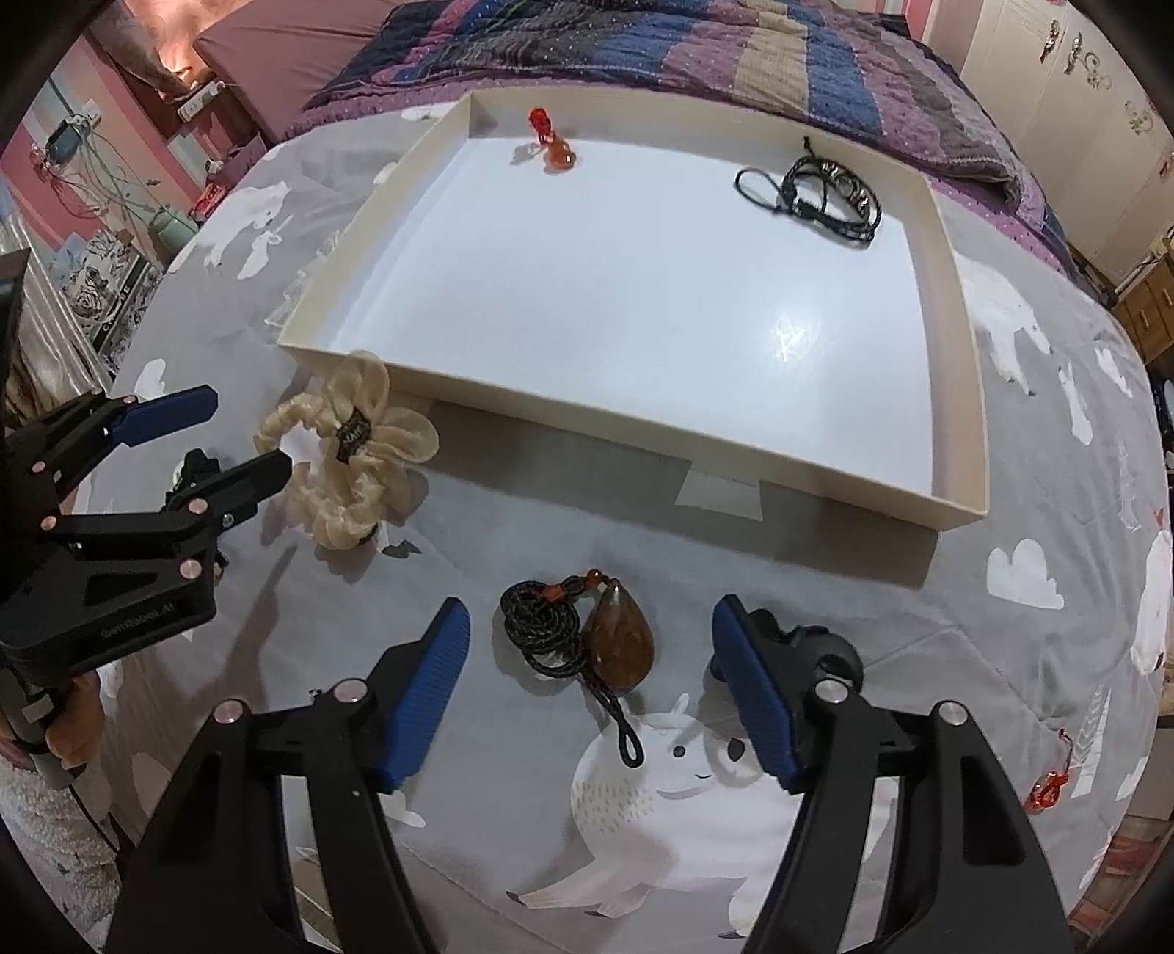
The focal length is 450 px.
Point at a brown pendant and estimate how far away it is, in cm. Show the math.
Location: (621, 650)
Endpoints: (587, 650), (646, 621)
Span in pixels = √((646 − 587)² + (650 − 621)²) = 66 px
Physical span ≈ 2.4 cm
Distance from the camera = focal length × physical span / span in pixels = 450 × 2.4 / 66 = 16.4 cm
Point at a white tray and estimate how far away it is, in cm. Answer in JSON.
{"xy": [617, 296], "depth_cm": 20.5}
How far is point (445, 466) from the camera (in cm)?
18.8
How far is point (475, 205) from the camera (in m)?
0.23
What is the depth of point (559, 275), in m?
0.21
